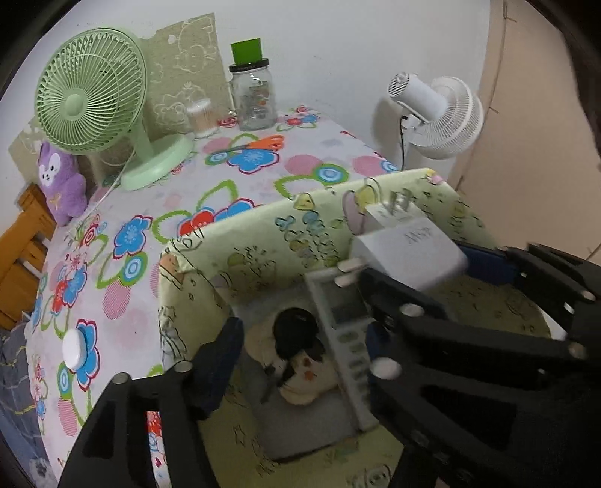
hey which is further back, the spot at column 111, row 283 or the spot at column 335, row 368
spot at column 111, row 283

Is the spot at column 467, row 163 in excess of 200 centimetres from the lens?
no

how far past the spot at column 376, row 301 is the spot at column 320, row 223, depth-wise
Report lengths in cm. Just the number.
5.2

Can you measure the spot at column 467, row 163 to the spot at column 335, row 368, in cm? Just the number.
122.5

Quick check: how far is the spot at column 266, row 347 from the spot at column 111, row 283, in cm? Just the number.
23.3

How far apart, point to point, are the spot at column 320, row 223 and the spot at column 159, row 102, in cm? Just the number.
50.0

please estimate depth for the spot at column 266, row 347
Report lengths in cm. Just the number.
15.4

